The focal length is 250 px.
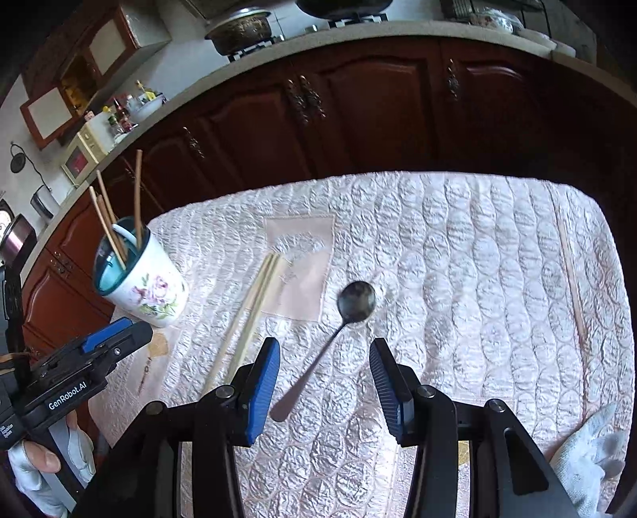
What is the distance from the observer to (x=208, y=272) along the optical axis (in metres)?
0.346

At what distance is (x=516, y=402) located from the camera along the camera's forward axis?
5.55 inches

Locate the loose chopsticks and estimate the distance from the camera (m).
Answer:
(253,316), 0.275 m

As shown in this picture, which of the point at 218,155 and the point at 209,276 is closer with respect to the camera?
the point at 209,276

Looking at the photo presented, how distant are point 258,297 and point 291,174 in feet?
2.096

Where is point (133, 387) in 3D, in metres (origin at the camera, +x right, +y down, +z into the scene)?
(-0.280, 0.155, 0.261)

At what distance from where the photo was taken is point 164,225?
406 mm

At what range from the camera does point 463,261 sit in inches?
9.00

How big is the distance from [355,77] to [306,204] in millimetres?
498

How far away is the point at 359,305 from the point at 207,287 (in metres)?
0.221

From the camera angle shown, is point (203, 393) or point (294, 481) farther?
point (203, 393)

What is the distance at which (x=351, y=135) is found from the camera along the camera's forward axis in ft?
2.101

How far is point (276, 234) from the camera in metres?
0.322

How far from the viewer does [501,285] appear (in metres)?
0.203

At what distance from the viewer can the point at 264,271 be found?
12.07 inches

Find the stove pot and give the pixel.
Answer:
[238,28]

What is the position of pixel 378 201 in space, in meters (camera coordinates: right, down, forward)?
(0.065, -0.094, 0.268)

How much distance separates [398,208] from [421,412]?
0.773ft

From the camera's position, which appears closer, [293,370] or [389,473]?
[389,473]
